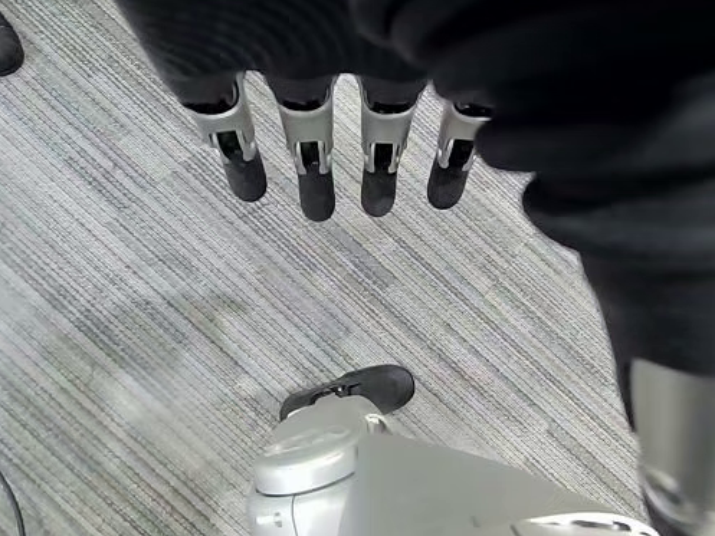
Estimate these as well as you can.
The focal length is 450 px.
- How far does the camera sit from point (49, 99) in centimeters?
- Roughly 55.7 centimeters
- Would you say point (146, 459) is behind point (518, 500), depth-wise, from the camera's view? Return a boolean.
- True
- Depth of point (491, 453) from the viewer in centimeters?
- Roughly 57.9 centimeters
